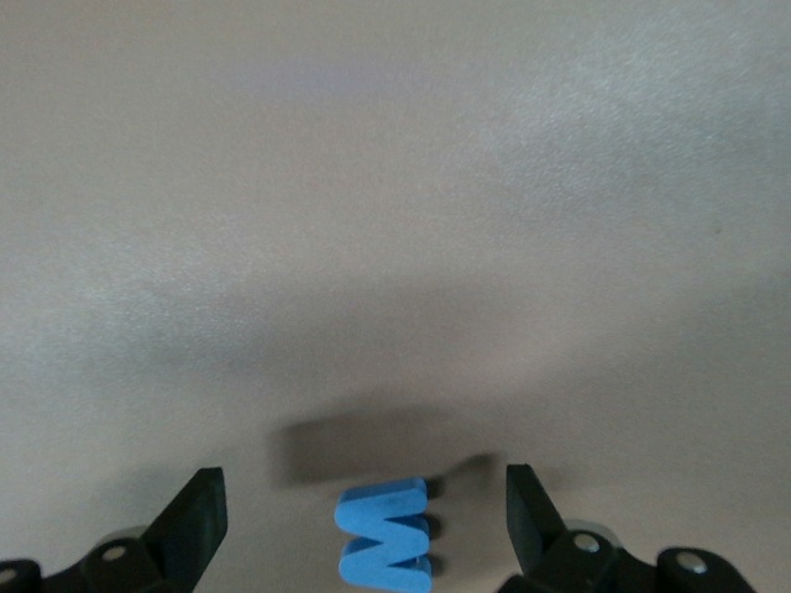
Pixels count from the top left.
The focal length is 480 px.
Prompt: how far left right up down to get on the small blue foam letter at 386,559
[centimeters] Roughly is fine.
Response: right 1 centimeter / down 3 centimeters

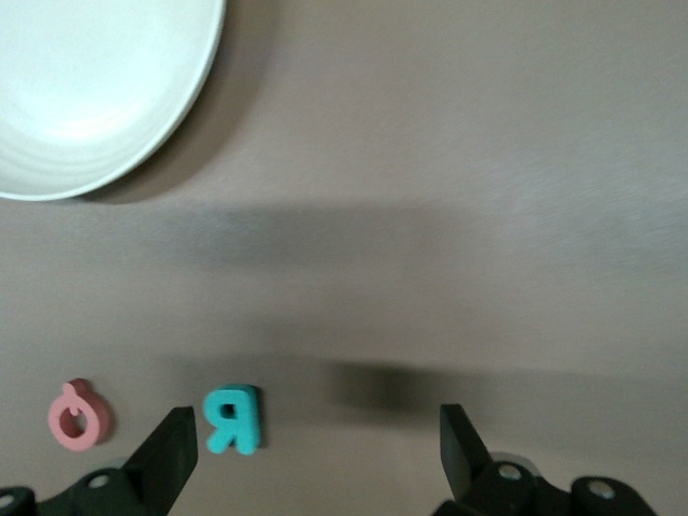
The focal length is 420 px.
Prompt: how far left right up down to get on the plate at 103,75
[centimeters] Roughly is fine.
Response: left 11 centimeters / up 15 centimeters

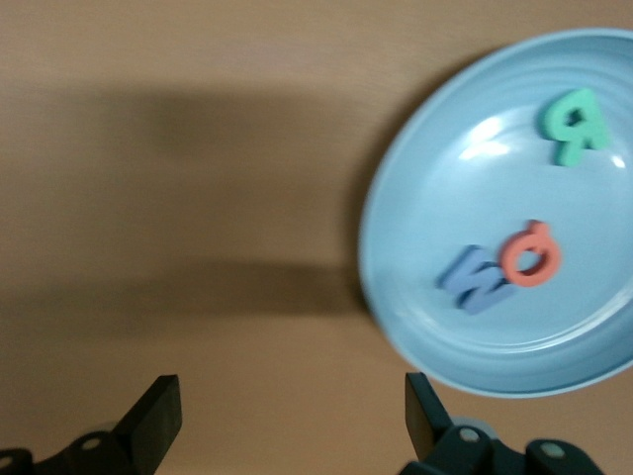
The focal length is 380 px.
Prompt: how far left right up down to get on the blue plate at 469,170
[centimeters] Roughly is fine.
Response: right 9 centimeters / up 9 centimeters

